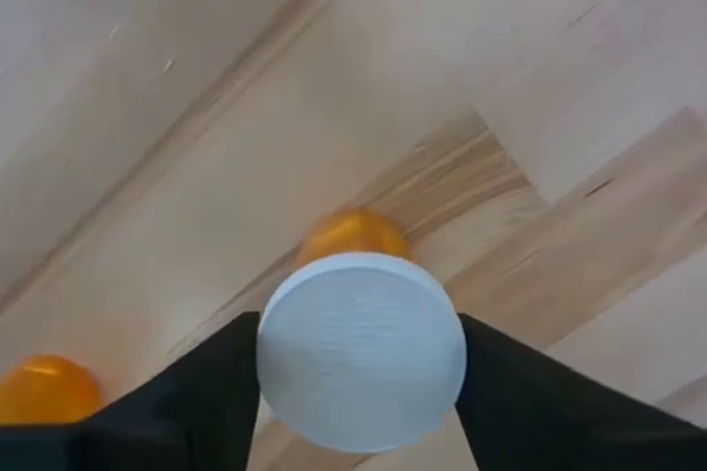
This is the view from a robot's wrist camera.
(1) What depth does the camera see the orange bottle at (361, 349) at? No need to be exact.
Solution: Roughly 9 cm.
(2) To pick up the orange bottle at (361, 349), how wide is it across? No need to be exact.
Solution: I'd estimate 4 cm.
